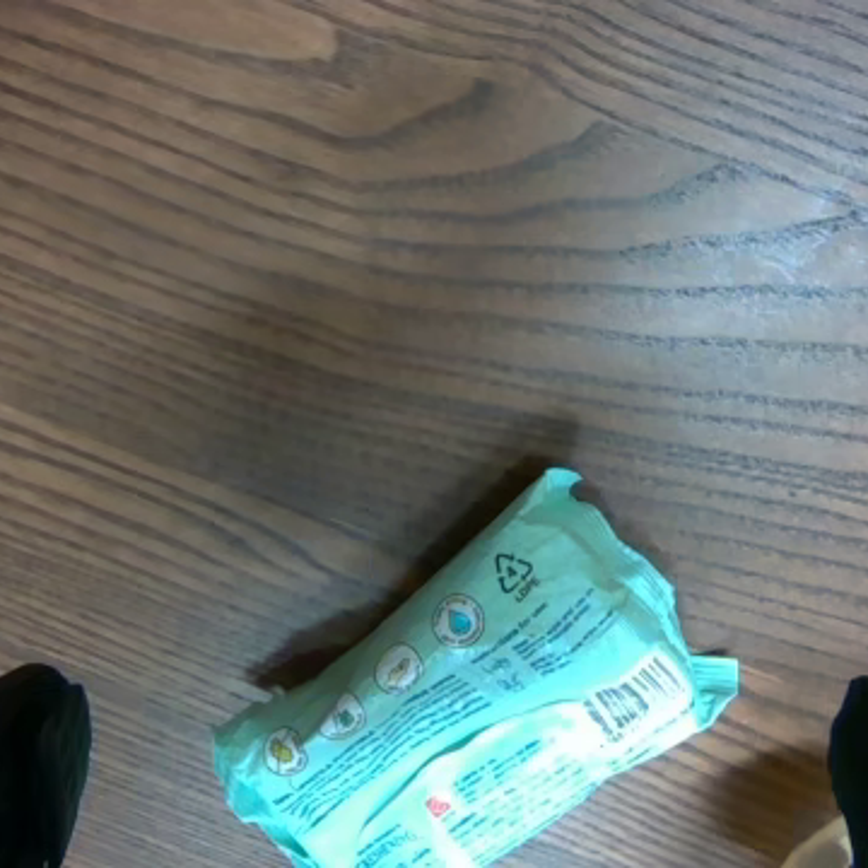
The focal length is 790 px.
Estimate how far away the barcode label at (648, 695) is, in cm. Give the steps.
Actual span ≈ 2.4 cm
Edge pixels: (601, 728), (679, 675)
Span in the image = √((679 - 601)² + (728 - 675)²) = 94 px
Depth = focal length · actual span / span in the image = 790 · 2.4 / 94 = 20.2 cm
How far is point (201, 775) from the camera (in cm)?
23.8
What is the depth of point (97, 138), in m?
0.202
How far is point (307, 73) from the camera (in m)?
0.194
